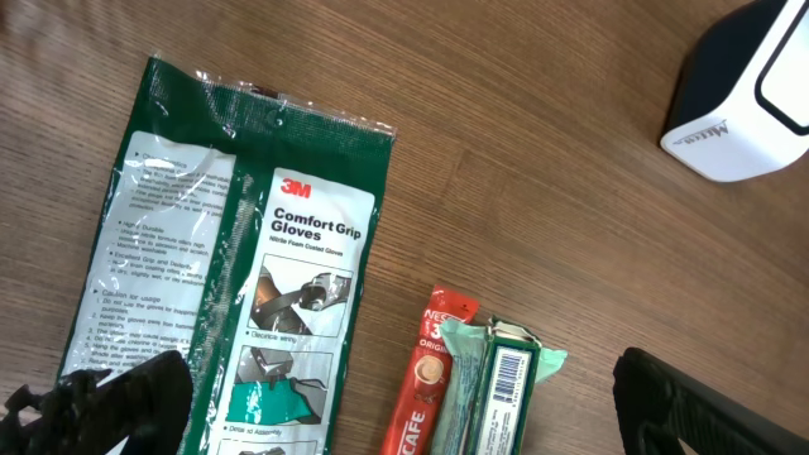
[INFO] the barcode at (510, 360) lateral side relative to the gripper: right
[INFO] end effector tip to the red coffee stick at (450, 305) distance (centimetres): 16.3
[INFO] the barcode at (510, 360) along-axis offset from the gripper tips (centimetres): 8.1
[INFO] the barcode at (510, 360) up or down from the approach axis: down
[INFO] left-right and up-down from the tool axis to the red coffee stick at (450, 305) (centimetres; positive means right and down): (2.8, 8.3)
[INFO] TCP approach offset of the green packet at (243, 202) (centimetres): 12.5
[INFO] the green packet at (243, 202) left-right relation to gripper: left
